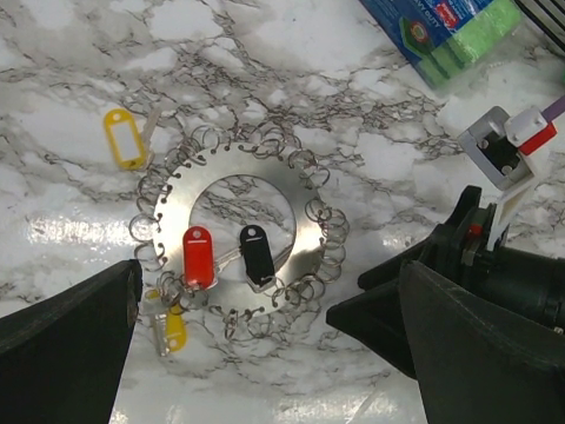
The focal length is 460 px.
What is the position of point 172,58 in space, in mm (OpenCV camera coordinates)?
(-89, -124, 373)

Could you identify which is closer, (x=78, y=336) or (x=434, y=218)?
(x=78, y=336)

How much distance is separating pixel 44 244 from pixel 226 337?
0.493ft

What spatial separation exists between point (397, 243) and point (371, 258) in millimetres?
28

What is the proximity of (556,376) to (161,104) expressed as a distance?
34.9 cm

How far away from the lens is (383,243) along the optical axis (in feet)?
1.31

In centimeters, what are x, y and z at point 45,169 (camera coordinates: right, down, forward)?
(-17.5, -3.2, 34.0)

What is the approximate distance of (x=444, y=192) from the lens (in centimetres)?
42.1

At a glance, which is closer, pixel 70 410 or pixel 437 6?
pixel 70 410

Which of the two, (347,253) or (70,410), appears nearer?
(70,410)

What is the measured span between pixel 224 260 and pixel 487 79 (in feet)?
1.02

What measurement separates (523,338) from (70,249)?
324mm

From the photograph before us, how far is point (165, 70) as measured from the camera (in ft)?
1.22

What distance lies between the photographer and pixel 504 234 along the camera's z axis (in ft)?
0.93

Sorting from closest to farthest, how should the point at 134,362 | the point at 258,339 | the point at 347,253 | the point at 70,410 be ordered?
the point at 70,410
the point at 134,362
the point at 258,339
the point at 347,253

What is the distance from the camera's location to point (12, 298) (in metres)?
0.33

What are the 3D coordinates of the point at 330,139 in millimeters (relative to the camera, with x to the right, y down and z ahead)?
(41, -63, 399)

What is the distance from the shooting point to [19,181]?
33.5 cm

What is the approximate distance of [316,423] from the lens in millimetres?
367

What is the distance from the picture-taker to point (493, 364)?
82 millimetres

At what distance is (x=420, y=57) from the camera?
410 mm

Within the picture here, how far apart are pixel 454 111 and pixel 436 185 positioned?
0.251 ft

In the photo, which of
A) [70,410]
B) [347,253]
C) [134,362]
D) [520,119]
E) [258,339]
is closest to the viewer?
[70,410]
